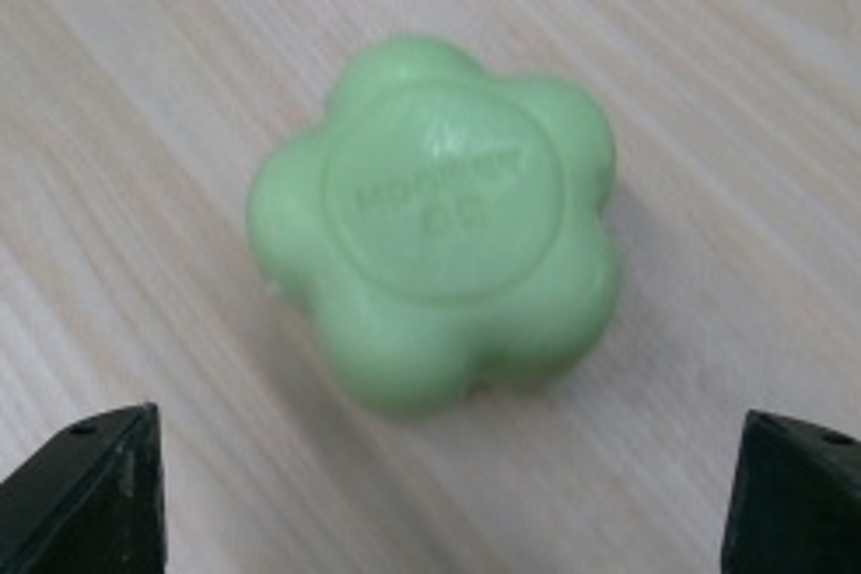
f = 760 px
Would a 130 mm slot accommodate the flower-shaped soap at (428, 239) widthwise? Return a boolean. True
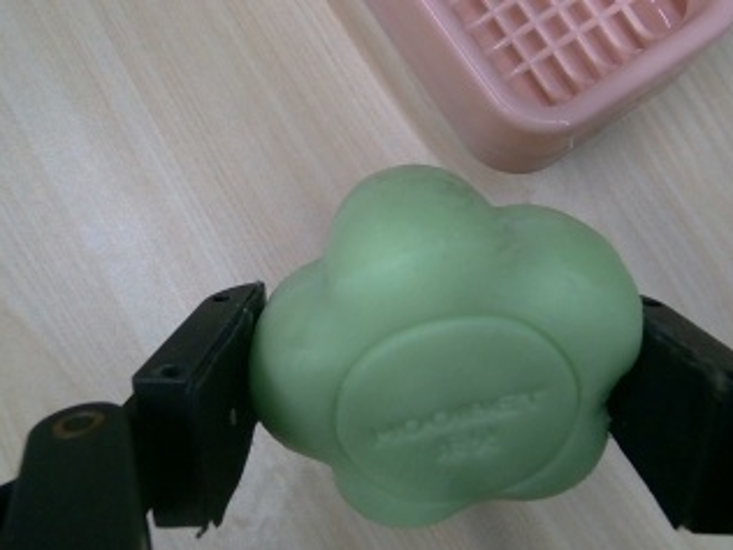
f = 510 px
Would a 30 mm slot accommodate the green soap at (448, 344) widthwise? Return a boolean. False
